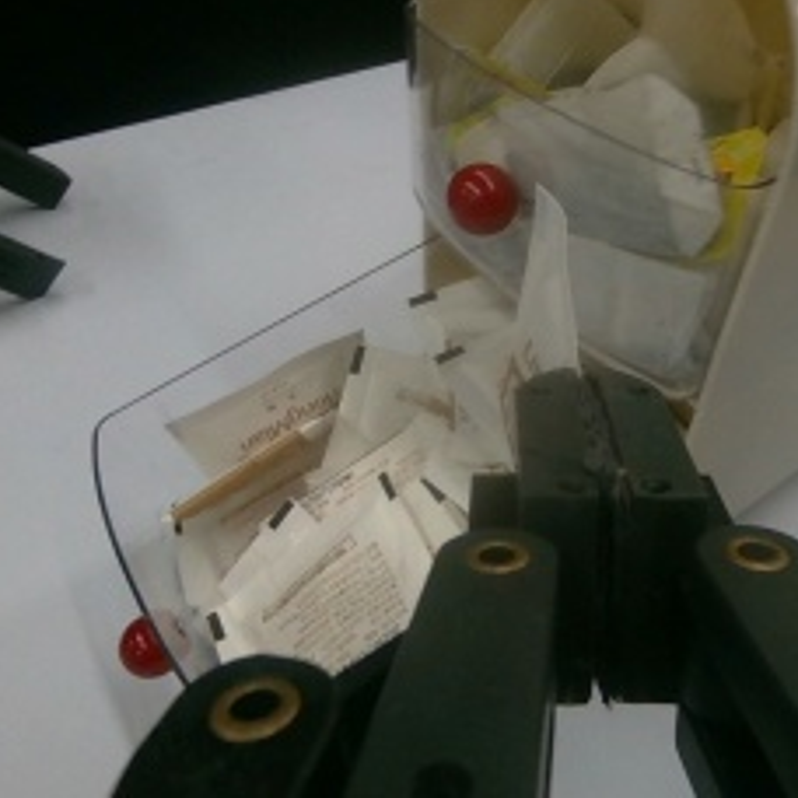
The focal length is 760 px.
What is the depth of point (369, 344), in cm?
25.5
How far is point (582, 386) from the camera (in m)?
0.120
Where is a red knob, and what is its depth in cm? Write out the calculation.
Location: (484, 197)
Opposite edges: (449, 197), (519, 197)
Size in pixels = 519 - 449 = 70 px
True size ≈ 1.7 cm
Distance from the camera = focal length * true size / size in pixels = 760 * 1.7 / 70 = 18.5 cm
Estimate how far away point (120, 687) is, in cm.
22.8
